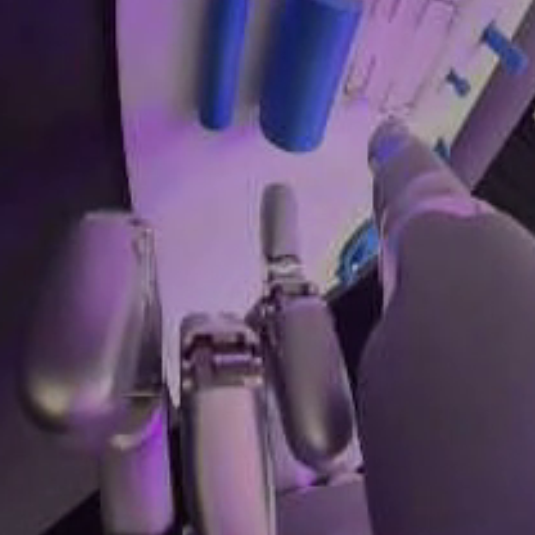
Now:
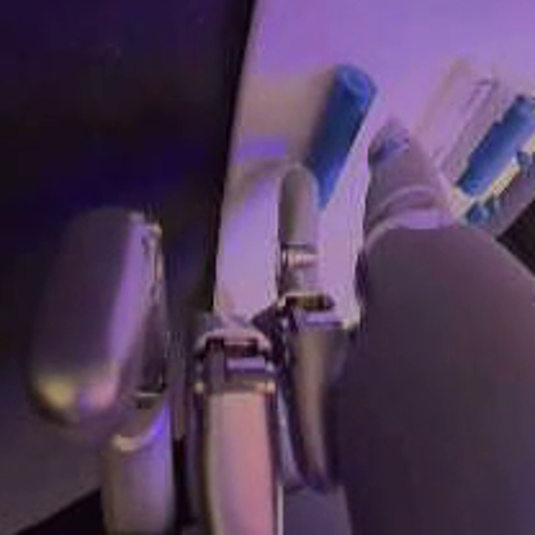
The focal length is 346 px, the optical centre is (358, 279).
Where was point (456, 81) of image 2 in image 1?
out of view
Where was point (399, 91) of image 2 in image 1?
hidden
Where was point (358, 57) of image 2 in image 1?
out of view
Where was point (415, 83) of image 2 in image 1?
out of view
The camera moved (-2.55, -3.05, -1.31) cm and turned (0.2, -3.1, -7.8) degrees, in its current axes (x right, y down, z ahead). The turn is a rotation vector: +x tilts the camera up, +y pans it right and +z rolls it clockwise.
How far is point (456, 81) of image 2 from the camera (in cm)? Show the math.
Same point in image 1: out of view, so can't triangulate
Depth by eye ≈ 15.9 cm
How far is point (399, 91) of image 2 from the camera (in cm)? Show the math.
Same point in image 1: hidden, so can't triangulate
Depth by eye ≈ 14.2 cm
